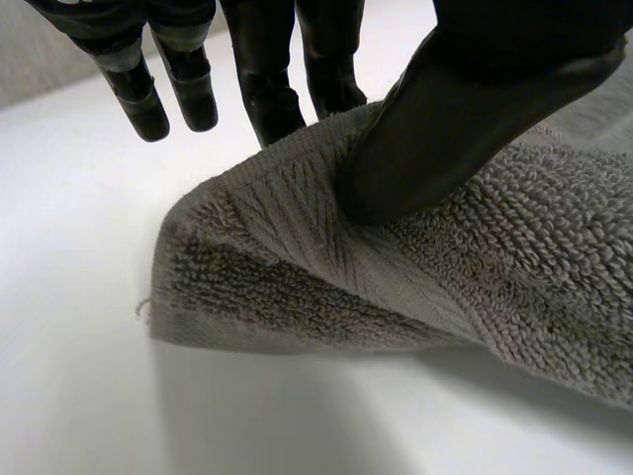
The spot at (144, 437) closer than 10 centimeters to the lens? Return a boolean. false
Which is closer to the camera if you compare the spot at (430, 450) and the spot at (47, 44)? the spot at (430, 450)
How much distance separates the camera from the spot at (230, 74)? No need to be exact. 48 centimeters
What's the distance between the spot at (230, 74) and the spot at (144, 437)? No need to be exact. 42 centimeters
